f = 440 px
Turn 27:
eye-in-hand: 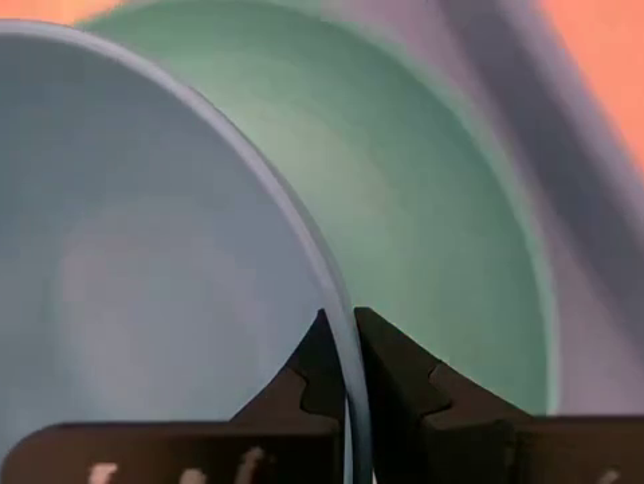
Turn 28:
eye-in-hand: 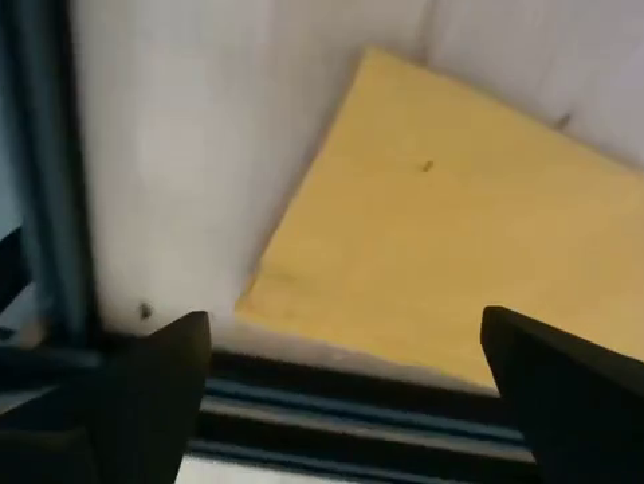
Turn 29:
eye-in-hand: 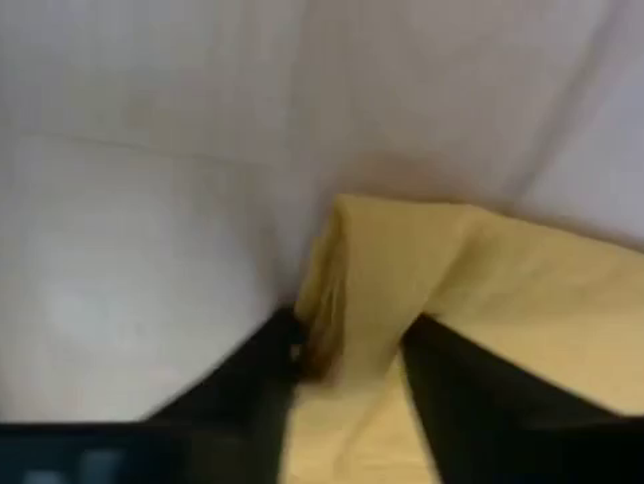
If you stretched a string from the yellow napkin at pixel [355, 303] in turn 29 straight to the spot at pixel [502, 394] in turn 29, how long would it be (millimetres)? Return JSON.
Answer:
{"estimate_mm": 33}
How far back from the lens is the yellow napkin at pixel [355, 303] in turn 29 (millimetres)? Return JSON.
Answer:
{"estimate_mm": 89}
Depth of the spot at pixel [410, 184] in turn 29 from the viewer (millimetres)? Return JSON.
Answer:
{"estimate_mm": 79}
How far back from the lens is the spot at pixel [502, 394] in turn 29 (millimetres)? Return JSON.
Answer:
{"estimate_mm": 64}
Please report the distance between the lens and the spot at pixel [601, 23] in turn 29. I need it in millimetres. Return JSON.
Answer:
{"estimate_mm": 66}
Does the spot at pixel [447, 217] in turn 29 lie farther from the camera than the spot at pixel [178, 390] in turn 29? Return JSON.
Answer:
{"estimate": false}
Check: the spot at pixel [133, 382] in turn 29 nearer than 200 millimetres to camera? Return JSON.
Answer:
{"estimate": true}
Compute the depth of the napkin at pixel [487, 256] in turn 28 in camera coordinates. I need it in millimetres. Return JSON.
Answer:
{"estimate_mm": 198}
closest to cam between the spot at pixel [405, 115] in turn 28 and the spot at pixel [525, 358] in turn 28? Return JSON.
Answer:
{"estimate": "spot at pixel [525, 358] in turn 28"}
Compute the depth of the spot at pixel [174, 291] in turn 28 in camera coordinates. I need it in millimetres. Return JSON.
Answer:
{"estimate_mm": 221}
